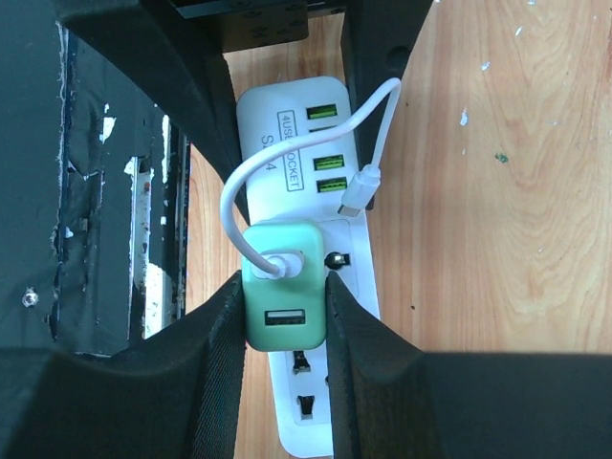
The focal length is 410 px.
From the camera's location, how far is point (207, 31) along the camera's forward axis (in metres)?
0.150

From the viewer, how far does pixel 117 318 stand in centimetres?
22.4

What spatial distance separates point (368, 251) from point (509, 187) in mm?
76

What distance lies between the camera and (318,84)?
0.173 m

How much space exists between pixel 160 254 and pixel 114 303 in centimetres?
3.8

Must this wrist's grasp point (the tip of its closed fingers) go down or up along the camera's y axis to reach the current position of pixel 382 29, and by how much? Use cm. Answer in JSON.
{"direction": "up", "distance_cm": 7.4}

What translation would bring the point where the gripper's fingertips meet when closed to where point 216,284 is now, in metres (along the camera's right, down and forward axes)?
(-0.040, 0.010, 0.065)

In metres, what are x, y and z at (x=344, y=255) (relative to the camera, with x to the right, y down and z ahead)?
(0.016, 0.011, 0.171)

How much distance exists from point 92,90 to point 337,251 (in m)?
0.166

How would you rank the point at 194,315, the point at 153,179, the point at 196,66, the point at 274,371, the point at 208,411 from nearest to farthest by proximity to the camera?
1. the point at 208,411
2. the point at 194,315
3. the point at 196,66
4. the point at 274,371
5. the point at 153,179

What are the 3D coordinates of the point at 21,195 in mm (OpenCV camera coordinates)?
(-161, -19, 230)

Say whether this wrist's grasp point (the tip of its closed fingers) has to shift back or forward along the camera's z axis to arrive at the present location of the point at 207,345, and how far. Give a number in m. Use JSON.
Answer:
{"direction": "back", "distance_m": 0.067}

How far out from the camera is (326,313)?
0.371 ft

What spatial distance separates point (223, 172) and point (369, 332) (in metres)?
0.096

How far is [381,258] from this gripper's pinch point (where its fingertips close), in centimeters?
6.6

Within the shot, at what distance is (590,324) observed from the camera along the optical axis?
0.184 metres

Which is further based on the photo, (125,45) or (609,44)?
(609,44)

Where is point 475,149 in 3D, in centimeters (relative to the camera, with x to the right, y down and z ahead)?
(7.9, -3.7, 19.2)

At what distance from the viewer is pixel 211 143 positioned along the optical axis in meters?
0.150

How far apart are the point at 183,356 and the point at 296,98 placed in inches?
5.02

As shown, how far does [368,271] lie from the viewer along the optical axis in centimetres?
17.0

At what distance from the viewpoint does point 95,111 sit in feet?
0.739

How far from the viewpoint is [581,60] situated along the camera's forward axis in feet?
0.605

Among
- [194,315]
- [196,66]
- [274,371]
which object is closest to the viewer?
[194,315]

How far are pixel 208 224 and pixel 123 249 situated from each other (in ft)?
0.169

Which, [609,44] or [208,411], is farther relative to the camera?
[609,44]
